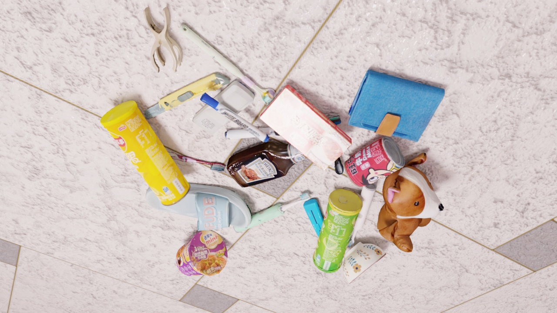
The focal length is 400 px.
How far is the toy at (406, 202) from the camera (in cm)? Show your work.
Edges: (412, 158), (411, 251)
True size across the line of sight ≈ 18.0 cm
Apparent size = √((412 - 411)² + (251 - 158)²) = 93 px
Distance from the camera = focal length × true size / apparent size = 400 × 18.0 / 93 = 77.4 cm
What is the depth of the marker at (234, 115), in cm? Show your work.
Edges: (201, 95), (268, 140)
True size across the line of sight ≈ 14.2 cm
Apparent size = √((268 - 201)² + (140 - 95)²) = 81 px
Distance from the camera = focal length × true size / apparent size = 400 × 14.2 / 81 = 70.1 cm
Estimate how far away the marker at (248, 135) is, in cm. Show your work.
Edges: (224, 134), (274, 131)
True size across the line of sight ≈ 9.5 cm
Apparent size = √((274 - 224)² + (134 - 131)²) = 50 px
Distance from the camera = focal length × true size / apparent size = 400 × 9.5 / 50 = 76.0 cm
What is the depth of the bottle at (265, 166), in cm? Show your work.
Edges: (230, 174), (297, 150)
True size across the line of sight ≈ 14.0 cm
Apparent size = √((297 - 230)² + (174 - 150)²) = 71 px
Distance from the camera = focal length × true size / apparent size = 400 × 14.0 / 71 = 78.9 cm
